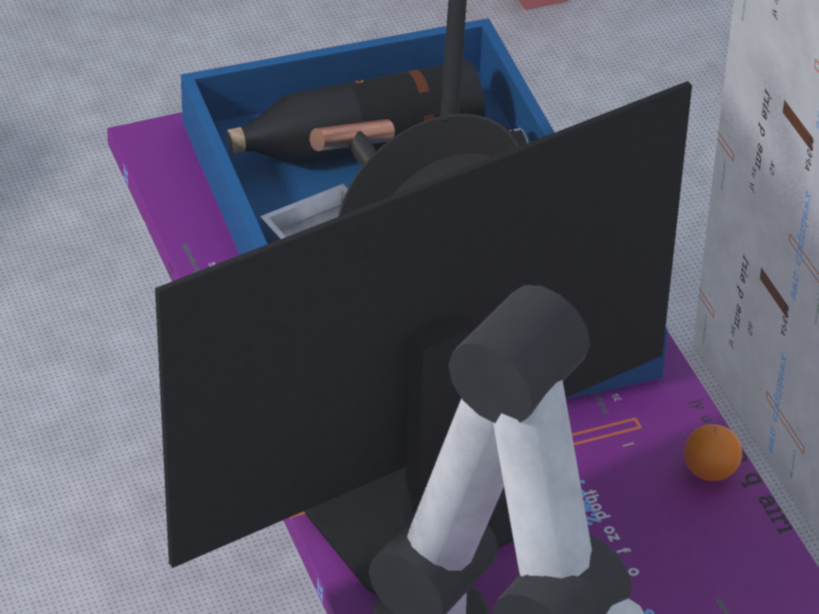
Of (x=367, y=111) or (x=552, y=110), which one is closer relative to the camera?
(x=367, y=111)

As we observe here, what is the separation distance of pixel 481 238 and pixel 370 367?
0.173m

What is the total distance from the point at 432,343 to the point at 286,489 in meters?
0.217

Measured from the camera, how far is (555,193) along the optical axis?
2.936 meters

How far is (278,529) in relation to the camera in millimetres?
4005

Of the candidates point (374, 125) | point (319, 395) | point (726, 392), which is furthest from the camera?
point (726, 392)

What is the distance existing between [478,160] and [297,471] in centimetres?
55.3

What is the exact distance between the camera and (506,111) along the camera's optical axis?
3.637 m

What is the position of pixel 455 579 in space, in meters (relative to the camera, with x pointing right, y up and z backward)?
(0.045, -0.270, -2.900)

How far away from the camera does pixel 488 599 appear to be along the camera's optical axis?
3057mm

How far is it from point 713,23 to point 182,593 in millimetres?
1519

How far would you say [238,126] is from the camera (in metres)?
3.621

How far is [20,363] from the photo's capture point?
166.74 inches

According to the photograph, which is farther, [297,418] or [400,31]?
[400,31]

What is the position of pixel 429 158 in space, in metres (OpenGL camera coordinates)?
(0.023, 0.173, -3.403)

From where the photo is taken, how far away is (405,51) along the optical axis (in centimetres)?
365.1

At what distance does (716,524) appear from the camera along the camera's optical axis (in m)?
3.144

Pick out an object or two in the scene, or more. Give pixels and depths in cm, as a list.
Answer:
- monitor (380, 321): 290.5 cm
